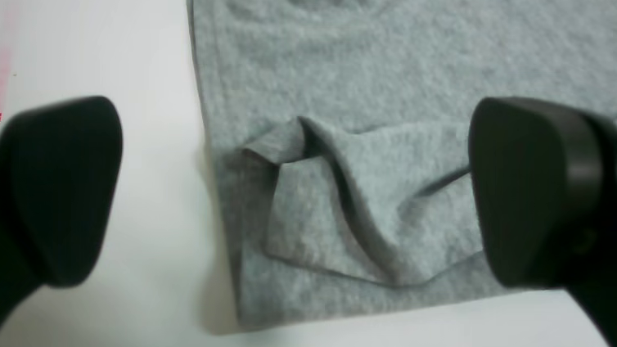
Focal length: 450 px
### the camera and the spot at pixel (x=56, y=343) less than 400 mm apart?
Yep

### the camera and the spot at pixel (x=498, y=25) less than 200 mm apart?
Nope

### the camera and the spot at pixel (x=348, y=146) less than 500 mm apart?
Yep

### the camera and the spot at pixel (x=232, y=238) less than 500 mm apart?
Yep

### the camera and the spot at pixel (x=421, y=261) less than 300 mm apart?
Yep

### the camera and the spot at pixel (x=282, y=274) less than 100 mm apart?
Nope

